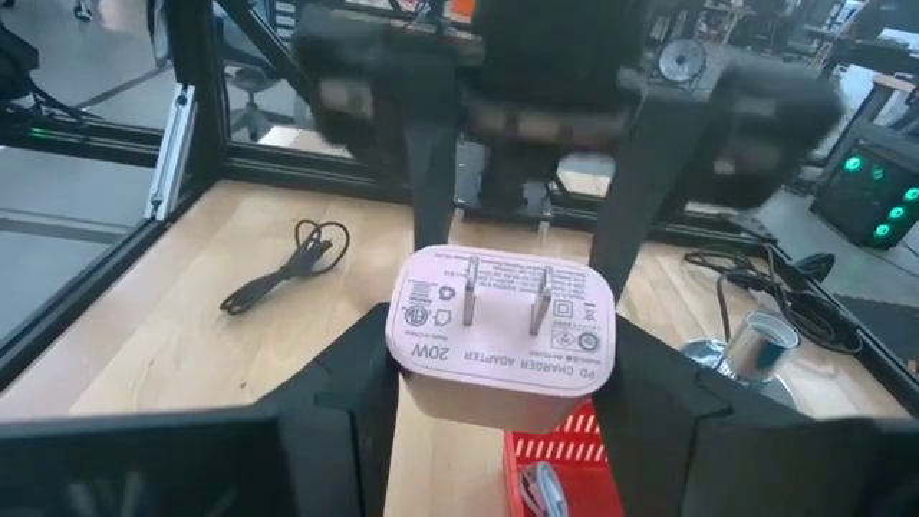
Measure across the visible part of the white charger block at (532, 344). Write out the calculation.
Physical span ~ 4.2 cm
Edges: (387, 325), (613, 355)
Span in pixels = sqrt((613 - 387)**2 + (355 - 325)**2) = 228 px
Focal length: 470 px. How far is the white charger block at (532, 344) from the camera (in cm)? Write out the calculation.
Distance from the camera = focal length * physical span / span in pixels = 470 * 4.2 / 228 = 8.7 cm
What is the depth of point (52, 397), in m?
0.302
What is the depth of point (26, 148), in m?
0.546
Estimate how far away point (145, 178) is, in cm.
53.9
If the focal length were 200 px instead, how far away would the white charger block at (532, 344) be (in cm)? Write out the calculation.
Distance from the camera = focal length * physical span / span in pixels = 200 * 4.2 / 228 = 3.7 cm
